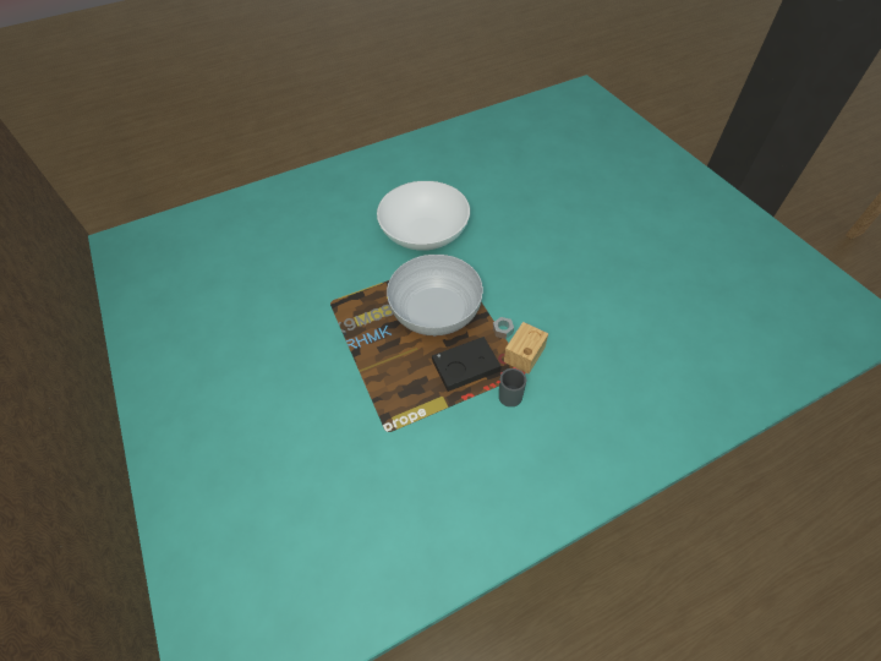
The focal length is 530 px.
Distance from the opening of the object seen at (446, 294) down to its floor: 6 centimetres
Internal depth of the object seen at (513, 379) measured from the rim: 5 centimetres
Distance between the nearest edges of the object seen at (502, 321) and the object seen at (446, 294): 3 centimetres
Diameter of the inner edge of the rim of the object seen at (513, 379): 3 centimetres
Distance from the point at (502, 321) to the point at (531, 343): 8 centimetres
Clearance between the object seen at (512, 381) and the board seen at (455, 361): 3 centimetres
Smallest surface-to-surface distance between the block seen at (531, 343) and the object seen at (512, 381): 3 centimetres
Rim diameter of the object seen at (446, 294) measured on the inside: 16 centimetres
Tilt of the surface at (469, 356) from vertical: 90 deg
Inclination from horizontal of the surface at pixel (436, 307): 0 deg
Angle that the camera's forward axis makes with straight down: 36 deg
